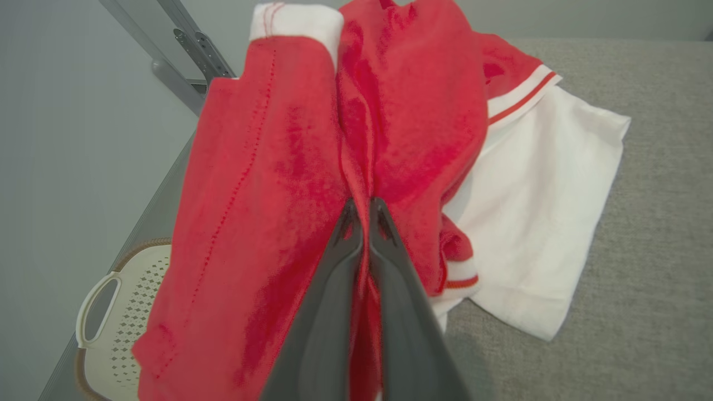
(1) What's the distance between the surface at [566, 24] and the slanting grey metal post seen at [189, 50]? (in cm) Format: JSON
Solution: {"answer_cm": 73.1}
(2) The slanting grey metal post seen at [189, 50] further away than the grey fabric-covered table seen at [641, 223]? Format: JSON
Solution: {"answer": true}
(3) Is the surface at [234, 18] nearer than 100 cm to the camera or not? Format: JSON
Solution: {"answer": true}
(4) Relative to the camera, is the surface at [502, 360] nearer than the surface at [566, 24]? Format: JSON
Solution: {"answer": true}
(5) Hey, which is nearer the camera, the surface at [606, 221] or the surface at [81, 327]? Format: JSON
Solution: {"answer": "surface at [606, 221]"}
